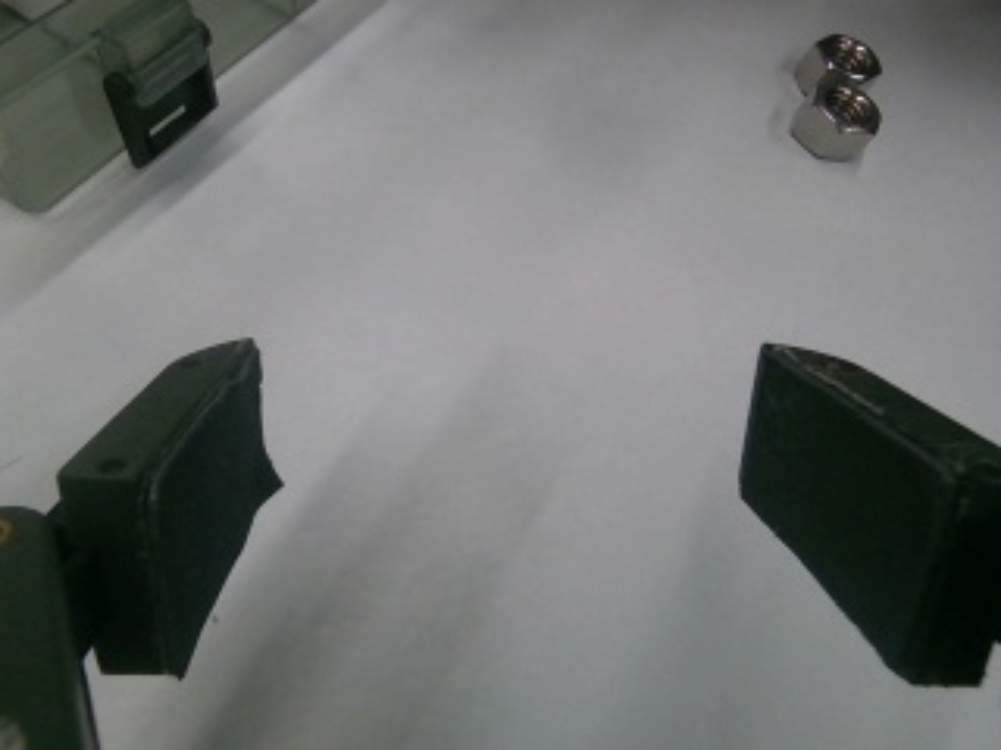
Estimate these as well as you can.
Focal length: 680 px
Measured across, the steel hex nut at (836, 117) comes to 2.2 centimeters.
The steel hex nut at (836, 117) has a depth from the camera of 20.1 centimeters.
